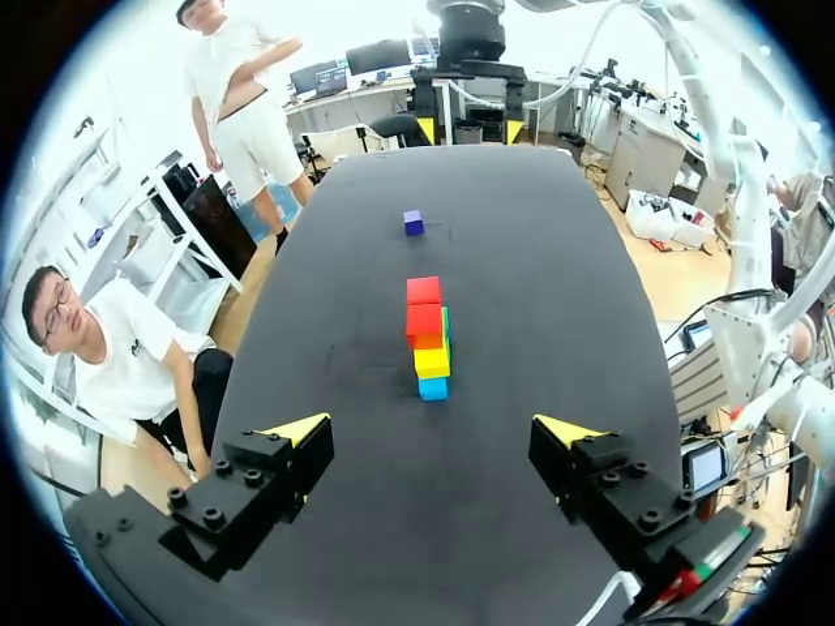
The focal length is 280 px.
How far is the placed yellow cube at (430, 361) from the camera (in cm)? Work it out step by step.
Physical size: about 3.1 cm
Endpoints: (416, 363), (449, 359)
Size in the image = sqrt((449 - 416)^2 + (363 - 359)^2) = 33 px
Distance from the camera = focal length * physical size / size in the image = 280 * 3.1 / 33 = 26.3 cm
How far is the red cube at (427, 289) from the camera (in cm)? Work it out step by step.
Physical size: about 3.0 cm
Endpoints: (408, 291), (440, 289)
Size in the image = sqrt((440 - 408)^2 + (291 - 289)^2) = 32 px
Distance from the camera = focal length * physical size / size in the image = 280 * 3.0 / 32 = 26.2 cm
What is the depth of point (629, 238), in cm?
143.4
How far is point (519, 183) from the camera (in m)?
0.537
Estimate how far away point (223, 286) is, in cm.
136.6
